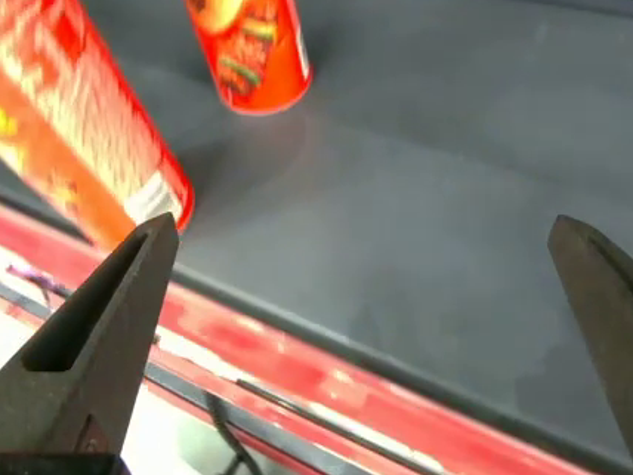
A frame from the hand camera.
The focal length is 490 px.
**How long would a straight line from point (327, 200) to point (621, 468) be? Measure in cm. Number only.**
18.8

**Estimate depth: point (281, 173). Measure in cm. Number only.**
29.8

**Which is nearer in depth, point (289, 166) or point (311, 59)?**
point (289, 166)

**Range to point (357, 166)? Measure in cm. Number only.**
29.4

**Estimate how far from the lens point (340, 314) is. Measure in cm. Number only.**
24.3

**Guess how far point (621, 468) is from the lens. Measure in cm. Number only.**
19.4

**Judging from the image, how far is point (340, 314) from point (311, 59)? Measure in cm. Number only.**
20.0

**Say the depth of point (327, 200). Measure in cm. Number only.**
28.3

